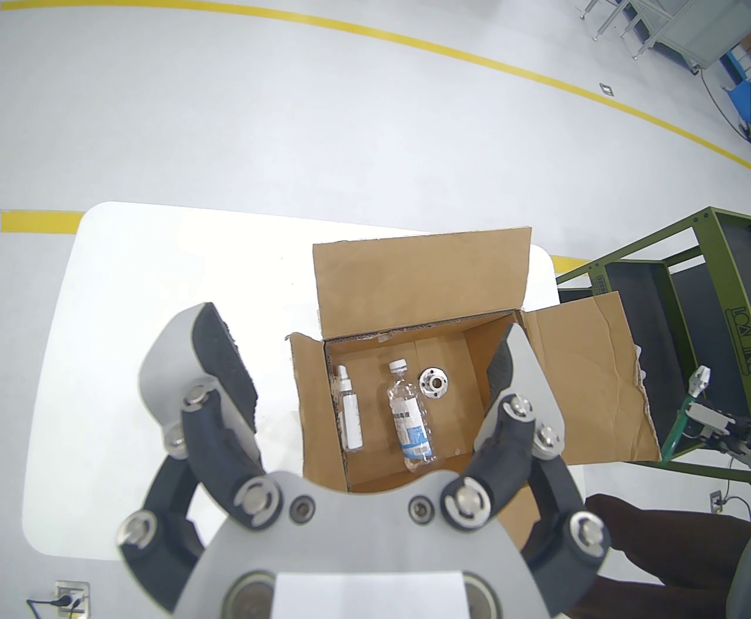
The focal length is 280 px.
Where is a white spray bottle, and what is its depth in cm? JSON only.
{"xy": [348, 411], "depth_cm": 45.9}
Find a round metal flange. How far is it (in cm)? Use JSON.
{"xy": [433, 381], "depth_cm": 52.9}
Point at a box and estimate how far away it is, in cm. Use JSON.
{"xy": [418, 281], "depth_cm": 35.9}
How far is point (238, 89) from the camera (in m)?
1.34
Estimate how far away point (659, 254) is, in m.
1.65
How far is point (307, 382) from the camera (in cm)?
25.7
